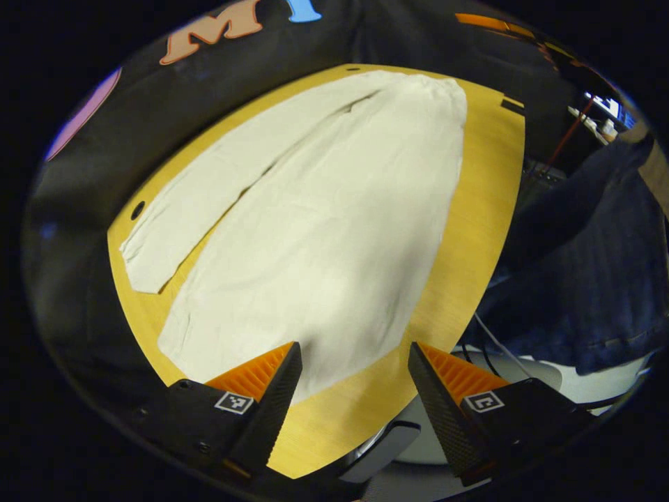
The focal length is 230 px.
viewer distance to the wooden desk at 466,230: 16.4 centimetres
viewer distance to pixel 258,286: 18.5 centimetres
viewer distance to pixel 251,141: 30.4 centimetres
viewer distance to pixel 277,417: 7.5 centimetres
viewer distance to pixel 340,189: 21.1 centimetres
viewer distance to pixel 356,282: 16.8 centimetres
